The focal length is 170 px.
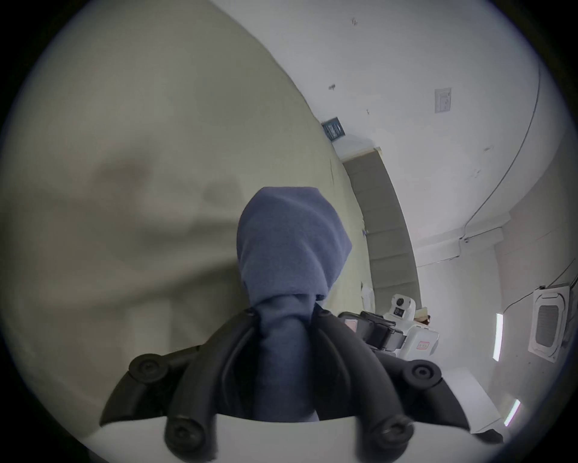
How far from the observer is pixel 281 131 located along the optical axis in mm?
338

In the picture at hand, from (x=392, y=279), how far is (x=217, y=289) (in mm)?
960

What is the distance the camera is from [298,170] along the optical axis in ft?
1.217

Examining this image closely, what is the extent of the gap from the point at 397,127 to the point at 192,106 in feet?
4.582

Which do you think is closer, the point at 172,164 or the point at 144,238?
the point at 144,238

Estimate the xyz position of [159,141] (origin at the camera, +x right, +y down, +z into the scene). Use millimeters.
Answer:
(-114, -79, 107)

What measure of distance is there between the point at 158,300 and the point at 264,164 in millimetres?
228

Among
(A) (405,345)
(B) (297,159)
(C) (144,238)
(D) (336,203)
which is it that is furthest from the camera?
(D) (336,203)

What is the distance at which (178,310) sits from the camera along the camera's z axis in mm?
103

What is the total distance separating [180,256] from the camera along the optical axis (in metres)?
0.116

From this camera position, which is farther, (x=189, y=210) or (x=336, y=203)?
(x=336, y=203)

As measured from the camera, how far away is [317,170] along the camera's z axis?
1.661 ft

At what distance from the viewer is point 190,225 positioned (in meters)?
0.129

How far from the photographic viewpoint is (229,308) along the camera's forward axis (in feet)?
0.470

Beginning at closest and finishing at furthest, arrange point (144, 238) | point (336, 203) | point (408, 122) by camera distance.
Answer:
point (144, 238) < point (336, 203) < point (408, 122)

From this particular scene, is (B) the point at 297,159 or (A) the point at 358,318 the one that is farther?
(B) the point at 297,159

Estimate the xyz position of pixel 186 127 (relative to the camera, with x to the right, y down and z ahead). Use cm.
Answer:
(-10.6, -10.8, 13.3)

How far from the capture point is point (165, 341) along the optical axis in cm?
8.7

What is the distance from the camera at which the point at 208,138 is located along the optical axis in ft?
0.519

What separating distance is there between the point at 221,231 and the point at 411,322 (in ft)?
1.033

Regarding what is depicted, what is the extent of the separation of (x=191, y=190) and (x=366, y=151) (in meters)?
1.378

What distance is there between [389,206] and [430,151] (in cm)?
92.0

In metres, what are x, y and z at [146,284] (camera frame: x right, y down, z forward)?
(-0.099, 0.036, 0.088)
